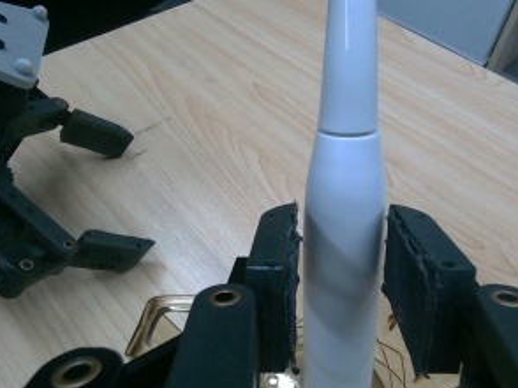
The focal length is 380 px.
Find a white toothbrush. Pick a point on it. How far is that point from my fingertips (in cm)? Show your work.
Where the fingertips would meet: at (339, 233), depth ≈ 11.2 cm
White toothbrush: at (342, 238), depth ≈ 9.0 cm
Ahead = object depth - fingertip depth = 9.0 - 11.2 = -2.2 cm
Right of the fingertips ≈ -0.1 cm
Down from the fingertips ≈ 0.0 cm
Distance = √(ahead² + right² + down²) = √((-2.2)² + (-0.1)² + 0.0²) = 2.2 cm
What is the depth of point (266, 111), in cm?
31.5
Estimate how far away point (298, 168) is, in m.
0.279
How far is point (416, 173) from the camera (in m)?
0.282
